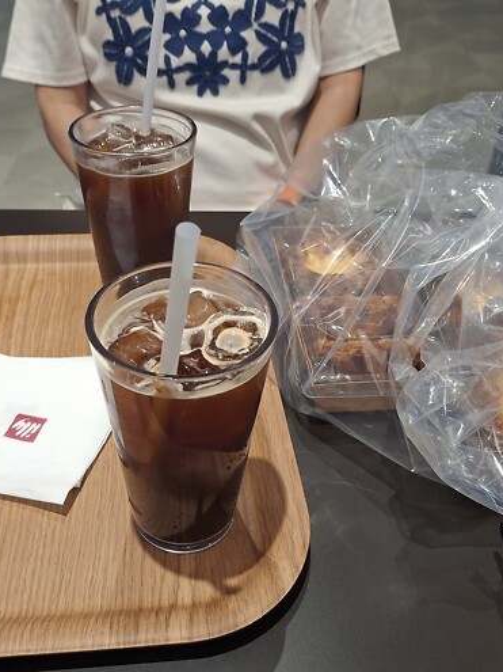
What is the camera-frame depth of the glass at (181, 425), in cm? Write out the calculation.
Edge pixels: (143, 267), (213, 544)
Real size across the view ≈ 15.8 cm
Size in pixels = √((213 − 143)² + (544 − 267)²) = 286 px
Focal length ≈ 650 px
Depth = focal length × real size ÷ size in pixels = 650 × 15.8 ÷ 286 = 35.9 cm
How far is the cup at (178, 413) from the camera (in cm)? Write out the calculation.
Edge pixels: (142, 267), (213, 545)
Real size across the view ≈ 15.8 cm
Size in pixels = √((213 − 142)² + (545 − 267)²) = 287 px
Depth = focal length × real size ÷ size in pixels = 650 × 15.8 ÷ 287 = 35.8 cm
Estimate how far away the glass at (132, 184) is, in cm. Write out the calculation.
Edge pixels: (110, 107), (110, 282)
Real size across the view ≈ 13.6 cm
Size in pixels = 282 − 107 = 175 px
Depth = focal length × real size ÷ size in pixels = 650 × 13.6 ÷ 175 = 50.5 cm
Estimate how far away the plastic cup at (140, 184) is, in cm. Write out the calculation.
Edge pixels: (108, 108), (107, 283)
Real size across the view ≈ 13.7 cm
Size in pixels = √((108 − 107)² + (283 − 108)²) = 175 px
Depth = focal length × real size ÷ size in pixels = 650 × 13.7 ÷ 175 = 50.9 cm
